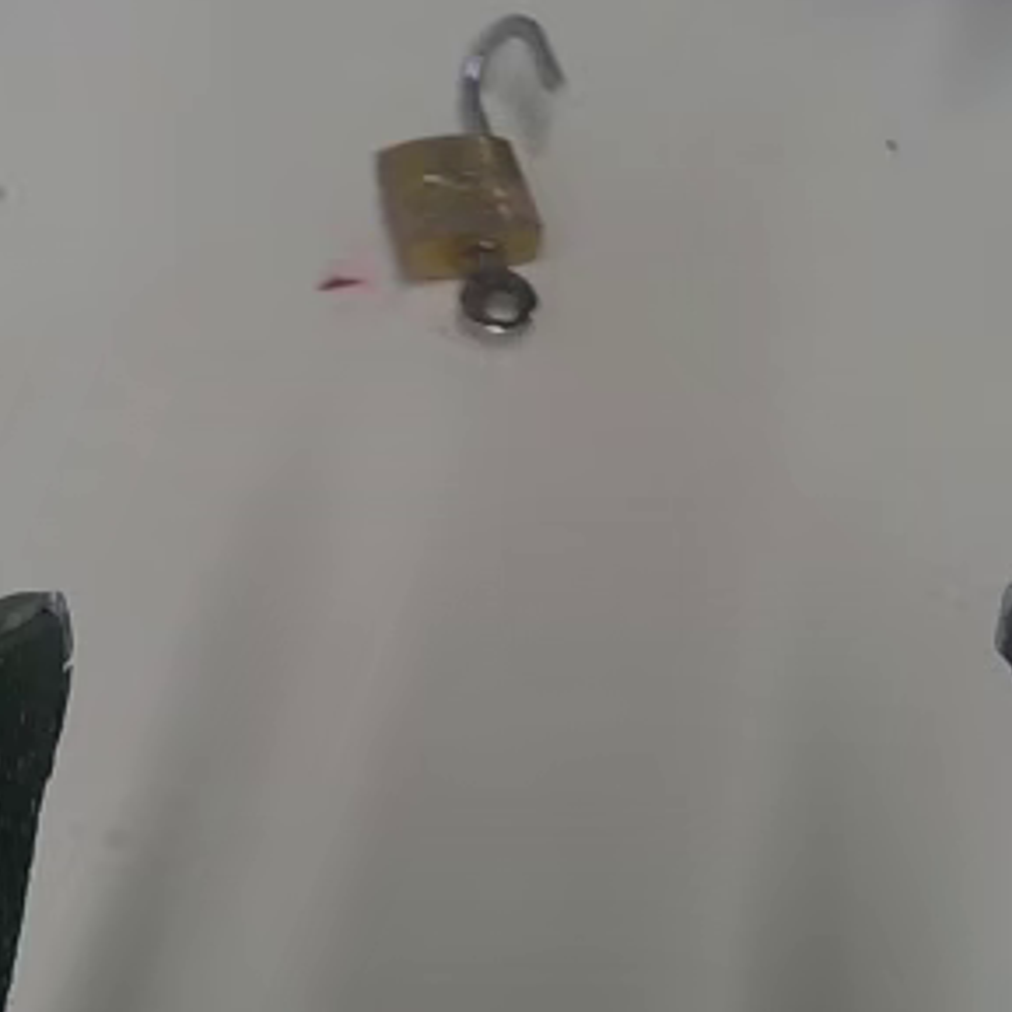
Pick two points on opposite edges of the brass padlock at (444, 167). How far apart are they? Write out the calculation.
Physical size: about 2.5 cm
Edges: (379, 160), (522, 177)
Size in pixels = sqrt((522 - 379)^2 + (177 - 160)^2) = 144 px
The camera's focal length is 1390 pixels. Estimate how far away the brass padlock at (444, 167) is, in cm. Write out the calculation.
Depth = focal length * physical size / size in pixels = 1390 * 2.5 / 144 = 24.1 cm
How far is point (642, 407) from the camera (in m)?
0.211
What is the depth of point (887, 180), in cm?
23.1
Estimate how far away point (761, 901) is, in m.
0.170
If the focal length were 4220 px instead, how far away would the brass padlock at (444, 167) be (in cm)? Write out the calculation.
Depth = focal length * physical size / size in pixels = 4220 * 2.5 / 144 = 73.3 cm
